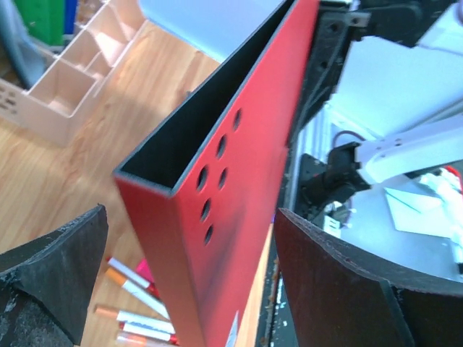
Question: Need the left-right offset of the markers at <130, 318> wrt the fingertips.
A. 8.4 centimeters to the right
B. 8.4 centimeters to the left
Answer: B.

Question: What is the fingertip distance to the file rack at <61, 94>?
A. 67.4 centimeters
B. 44.6 centimeters
C. 101.8 centimeters
Answer: B.

Question: how far till the fingertips are even with the markers at <130, 318>
A. 16.8 centimeters
B. 1.7 centimeters
C. 7.8 centimeters
D. 3.6 centimeters
Answer: D.

